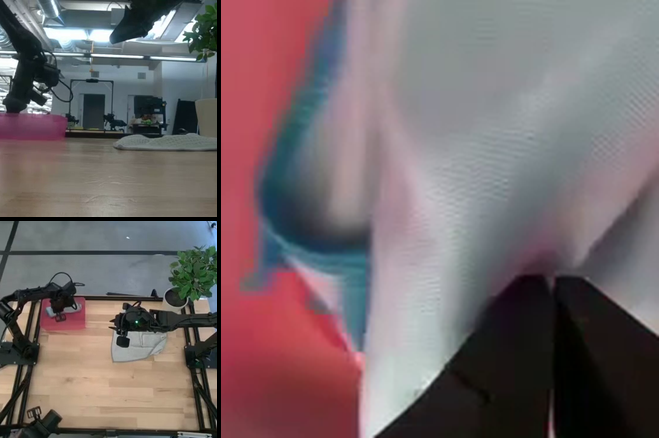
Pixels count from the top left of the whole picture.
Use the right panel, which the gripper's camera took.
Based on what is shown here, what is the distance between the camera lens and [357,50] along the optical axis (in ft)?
0.41

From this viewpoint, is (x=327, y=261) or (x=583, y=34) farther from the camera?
(x=327, y=261)

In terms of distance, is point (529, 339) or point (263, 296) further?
point (263, 296)

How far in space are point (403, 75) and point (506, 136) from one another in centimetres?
1.8

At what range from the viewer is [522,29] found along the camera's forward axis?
0.11 meters

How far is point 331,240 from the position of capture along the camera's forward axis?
0.14 metres

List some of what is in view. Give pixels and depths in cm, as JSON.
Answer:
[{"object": "roll", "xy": [546, 34], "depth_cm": 10.8}]

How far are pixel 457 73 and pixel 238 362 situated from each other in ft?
0.28

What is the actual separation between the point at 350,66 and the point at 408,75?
0.02 meters

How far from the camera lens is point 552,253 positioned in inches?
4.68

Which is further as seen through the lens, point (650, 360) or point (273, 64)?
point (273, 64)

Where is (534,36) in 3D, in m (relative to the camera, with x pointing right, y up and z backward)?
(0.014, 0.027, -0.109)

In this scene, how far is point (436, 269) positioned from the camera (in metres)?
0.12

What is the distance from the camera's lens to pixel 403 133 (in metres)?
0.12

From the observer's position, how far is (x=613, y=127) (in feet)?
0.37

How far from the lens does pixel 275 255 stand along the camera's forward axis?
0.15 metres

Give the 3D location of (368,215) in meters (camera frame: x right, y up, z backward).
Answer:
(-0.012, 0.001, -0.135)

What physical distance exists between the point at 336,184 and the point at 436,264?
27 millimetres
